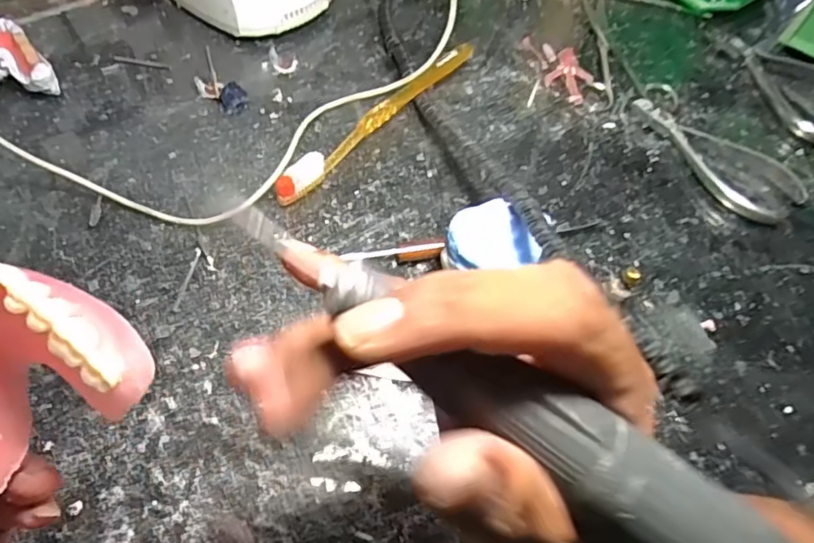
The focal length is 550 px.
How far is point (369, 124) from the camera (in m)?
0.364
